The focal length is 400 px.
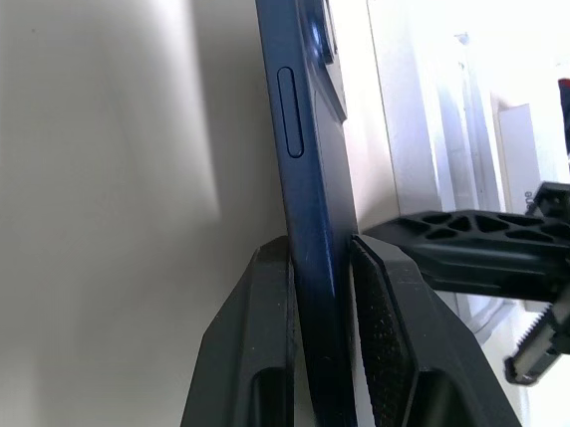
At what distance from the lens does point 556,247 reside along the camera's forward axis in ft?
0.43

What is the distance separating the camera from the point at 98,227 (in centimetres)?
8.6

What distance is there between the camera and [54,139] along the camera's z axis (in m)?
0.08

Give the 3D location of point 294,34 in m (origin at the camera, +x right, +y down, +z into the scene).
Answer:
(0.002, -0.036, 0.077)

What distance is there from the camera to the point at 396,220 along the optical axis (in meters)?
0.15

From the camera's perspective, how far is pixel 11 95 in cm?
7.9

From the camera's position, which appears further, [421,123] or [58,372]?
[421,123]

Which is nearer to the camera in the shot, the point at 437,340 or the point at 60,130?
the point at 437,340

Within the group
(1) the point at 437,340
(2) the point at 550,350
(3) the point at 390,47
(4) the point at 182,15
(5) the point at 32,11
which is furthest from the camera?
(3) the point at 390,47

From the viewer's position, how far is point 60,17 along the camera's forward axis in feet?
0.29

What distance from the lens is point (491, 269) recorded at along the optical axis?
132 mm

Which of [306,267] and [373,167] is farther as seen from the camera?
[373,167]

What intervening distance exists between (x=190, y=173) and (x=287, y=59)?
0.04 m

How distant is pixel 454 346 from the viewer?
6.2cm

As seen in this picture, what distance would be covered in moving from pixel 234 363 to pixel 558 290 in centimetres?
12.6

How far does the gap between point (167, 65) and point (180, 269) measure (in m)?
0.05

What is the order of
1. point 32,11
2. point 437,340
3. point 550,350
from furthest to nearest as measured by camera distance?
point 550,350, point 32,11, point 437,340

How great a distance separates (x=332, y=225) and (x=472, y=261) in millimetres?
74

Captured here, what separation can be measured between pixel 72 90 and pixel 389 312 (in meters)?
0.08

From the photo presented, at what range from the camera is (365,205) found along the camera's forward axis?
0.17 metres

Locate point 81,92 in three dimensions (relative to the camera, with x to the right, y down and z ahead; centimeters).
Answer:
(-4.6, -2.8, 8.8)

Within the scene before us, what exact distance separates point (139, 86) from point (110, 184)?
0.089 ft

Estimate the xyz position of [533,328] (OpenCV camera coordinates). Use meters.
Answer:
(0.098, 0.046, 0.153)
